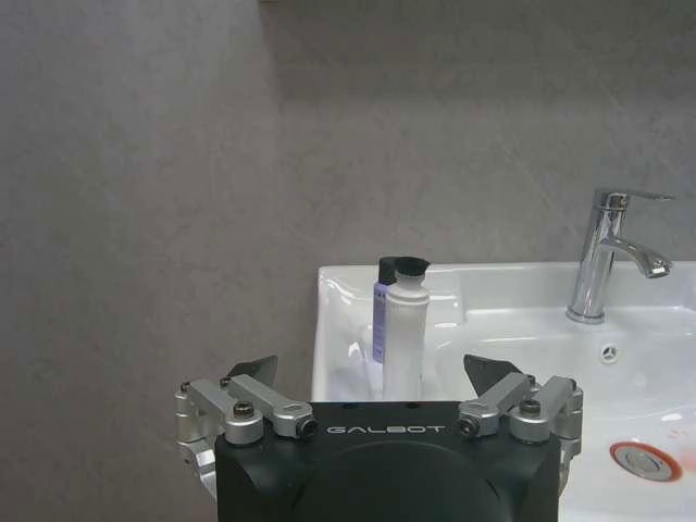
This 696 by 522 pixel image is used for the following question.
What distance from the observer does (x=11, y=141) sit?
0.556m

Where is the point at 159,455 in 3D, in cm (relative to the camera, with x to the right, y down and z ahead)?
(-31.7, 31.2, 69.7)

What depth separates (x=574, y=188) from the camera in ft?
2.038

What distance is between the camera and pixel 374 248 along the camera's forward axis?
62.8 centimetres

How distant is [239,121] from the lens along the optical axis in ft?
1.870

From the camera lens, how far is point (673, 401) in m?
0.559

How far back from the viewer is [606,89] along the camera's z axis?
0.586 m

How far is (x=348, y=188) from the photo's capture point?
0.603 m

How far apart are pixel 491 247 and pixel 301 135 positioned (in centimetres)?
31.9

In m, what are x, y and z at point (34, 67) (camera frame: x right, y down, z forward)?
(-0.403, -0.252, 0.536)

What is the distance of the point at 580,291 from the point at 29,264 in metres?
0.779

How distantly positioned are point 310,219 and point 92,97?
0.323 metres

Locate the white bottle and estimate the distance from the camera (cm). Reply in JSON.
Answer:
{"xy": [405, 336], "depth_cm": 36.9}

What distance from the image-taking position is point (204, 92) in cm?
55.8

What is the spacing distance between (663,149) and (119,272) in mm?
808
